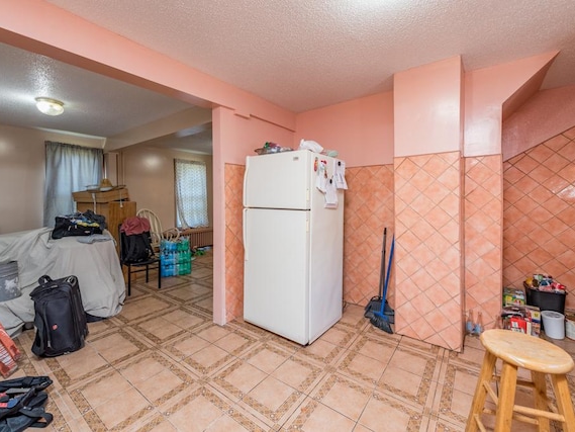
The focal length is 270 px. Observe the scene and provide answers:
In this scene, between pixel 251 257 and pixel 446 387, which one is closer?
pixel 446 387

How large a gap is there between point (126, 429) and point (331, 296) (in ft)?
6.09

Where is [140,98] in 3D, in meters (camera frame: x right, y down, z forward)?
(-1.74, -1.39, 3.09)

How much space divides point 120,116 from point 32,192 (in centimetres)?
222

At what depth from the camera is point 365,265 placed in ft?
10.6

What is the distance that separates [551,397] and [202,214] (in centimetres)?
624

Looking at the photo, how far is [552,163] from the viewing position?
2.84m

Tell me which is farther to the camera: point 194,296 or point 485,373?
point 194,296

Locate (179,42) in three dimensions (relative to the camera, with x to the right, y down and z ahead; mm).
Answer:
(-815, -1293, 1970)

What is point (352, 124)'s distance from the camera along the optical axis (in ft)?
10.5

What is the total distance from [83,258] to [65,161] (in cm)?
280

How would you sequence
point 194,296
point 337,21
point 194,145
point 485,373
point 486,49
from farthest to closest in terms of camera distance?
point 194,145, point 194,296, point 486,49, point 337,21, point 485,373

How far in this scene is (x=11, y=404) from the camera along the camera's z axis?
4.75 feet

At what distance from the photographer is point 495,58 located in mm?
2284

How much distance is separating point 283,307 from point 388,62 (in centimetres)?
229

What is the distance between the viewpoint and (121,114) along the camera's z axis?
3657 mm

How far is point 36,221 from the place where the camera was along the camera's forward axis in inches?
172

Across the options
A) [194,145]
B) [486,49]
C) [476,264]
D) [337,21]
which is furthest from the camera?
[194,145]

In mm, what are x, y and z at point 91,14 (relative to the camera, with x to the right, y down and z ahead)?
(-1238, -1266, 1627)

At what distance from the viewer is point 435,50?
84.1 inches

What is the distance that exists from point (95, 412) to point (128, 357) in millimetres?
581

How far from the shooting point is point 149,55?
6.67 ft
